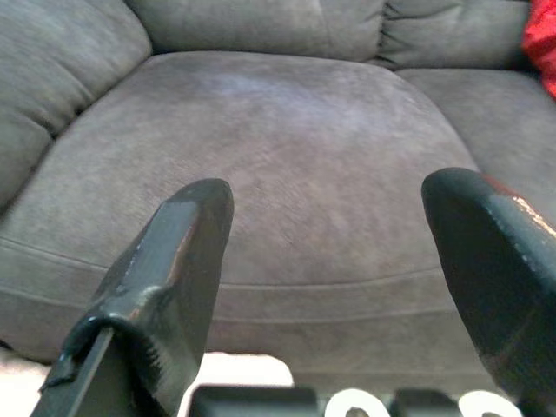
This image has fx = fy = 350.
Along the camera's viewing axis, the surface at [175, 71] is 50 centimeters out.
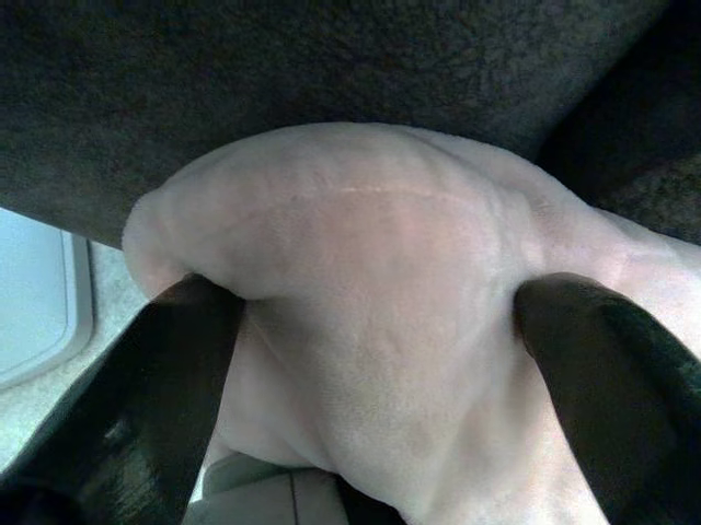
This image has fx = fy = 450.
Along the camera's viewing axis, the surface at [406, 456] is 9 centimeters out.
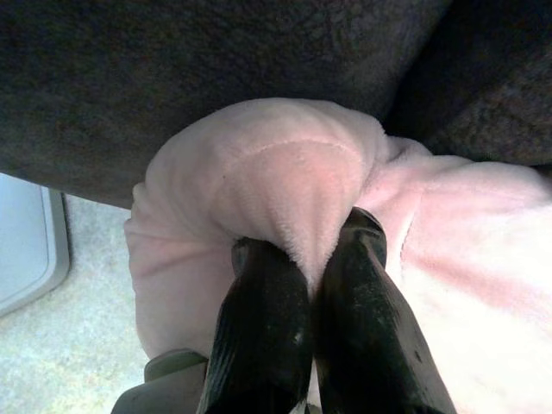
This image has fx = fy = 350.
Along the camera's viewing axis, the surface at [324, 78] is 10 centimeters out.
